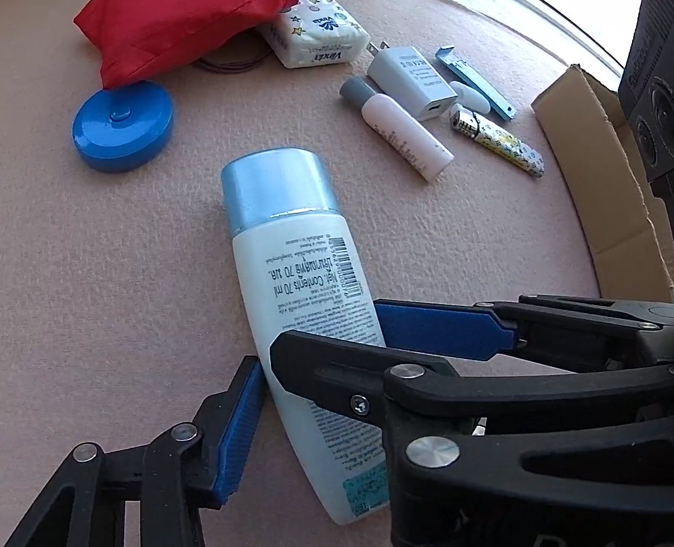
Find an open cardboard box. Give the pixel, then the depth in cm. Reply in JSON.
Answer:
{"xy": [600, 171], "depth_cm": 20.2}

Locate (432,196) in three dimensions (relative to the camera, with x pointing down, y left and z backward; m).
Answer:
(-0.042, -0.052, -0.181)

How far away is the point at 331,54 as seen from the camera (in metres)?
0.176

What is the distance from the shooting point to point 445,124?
205mm

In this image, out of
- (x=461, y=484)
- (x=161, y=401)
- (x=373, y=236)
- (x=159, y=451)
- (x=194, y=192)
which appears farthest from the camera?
(x=373, y=236)

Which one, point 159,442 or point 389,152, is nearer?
point 159,442

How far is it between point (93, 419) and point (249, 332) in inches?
2.87

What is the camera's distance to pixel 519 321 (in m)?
0.110

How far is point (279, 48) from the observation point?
0.165 metres

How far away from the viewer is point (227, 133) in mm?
152

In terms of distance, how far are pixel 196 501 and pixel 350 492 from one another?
2.38 inches

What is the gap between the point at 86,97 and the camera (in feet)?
0.433

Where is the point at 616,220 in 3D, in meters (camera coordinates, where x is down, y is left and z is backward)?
(-0.039, -0.205, -0.194)

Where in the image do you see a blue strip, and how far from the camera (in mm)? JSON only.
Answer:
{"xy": [475, 80], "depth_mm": 224}

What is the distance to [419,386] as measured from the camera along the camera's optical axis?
0.200ft

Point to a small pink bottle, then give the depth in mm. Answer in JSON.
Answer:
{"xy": [402, 136], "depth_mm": 167}

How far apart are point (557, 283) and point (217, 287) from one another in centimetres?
20.5

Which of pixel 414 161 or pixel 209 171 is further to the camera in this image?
pixel 414 161

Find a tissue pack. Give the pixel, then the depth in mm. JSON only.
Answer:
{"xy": [317, 34], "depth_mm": 157}

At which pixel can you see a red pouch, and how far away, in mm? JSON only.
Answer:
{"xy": [192, 11], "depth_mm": 115}

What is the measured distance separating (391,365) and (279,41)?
0.579ft

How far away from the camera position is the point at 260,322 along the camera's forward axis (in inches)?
4.47

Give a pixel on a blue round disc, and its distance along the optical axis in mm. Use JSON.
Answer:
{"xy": [121, 127], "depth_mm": 121}
